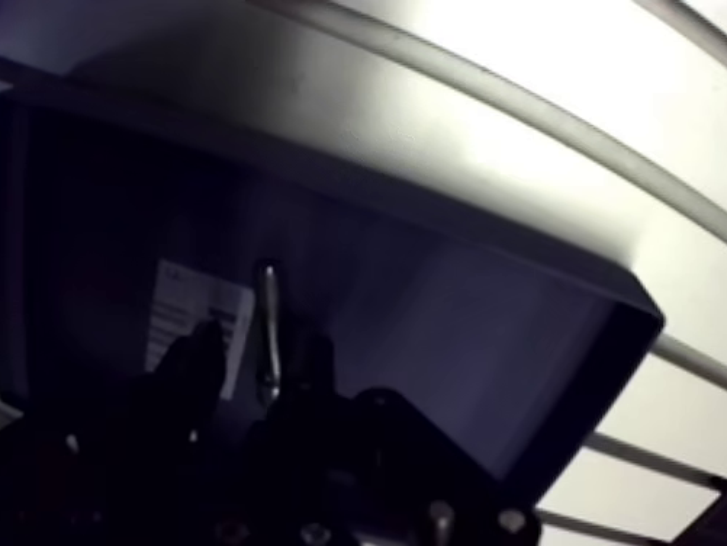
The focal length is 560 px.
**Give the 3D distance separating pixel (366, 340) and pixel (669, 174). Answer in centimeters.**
11.7 cm.

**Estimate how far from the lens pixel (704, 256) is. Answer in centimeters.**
16.8 cm.

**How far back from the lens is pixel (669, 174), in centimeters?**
16.2 cm.

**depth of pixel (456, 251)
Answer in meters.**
0.170 m.

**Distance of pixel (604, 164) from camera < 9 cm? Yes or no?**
No.

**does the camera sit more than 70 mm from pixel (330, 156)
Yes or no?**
Yes.

